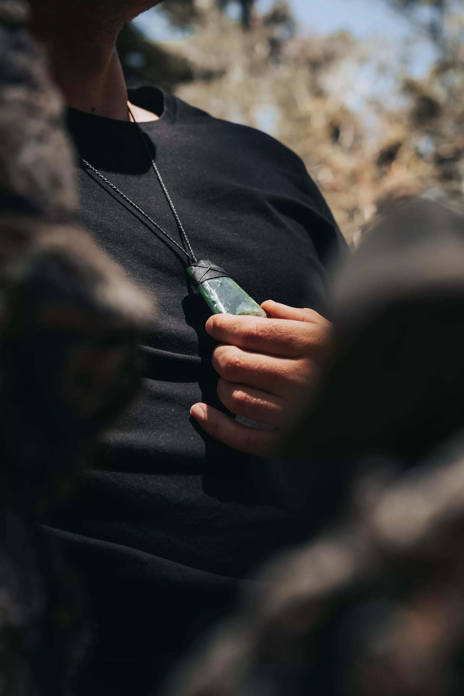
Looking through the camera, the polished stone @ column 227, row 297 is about 0.491m away.
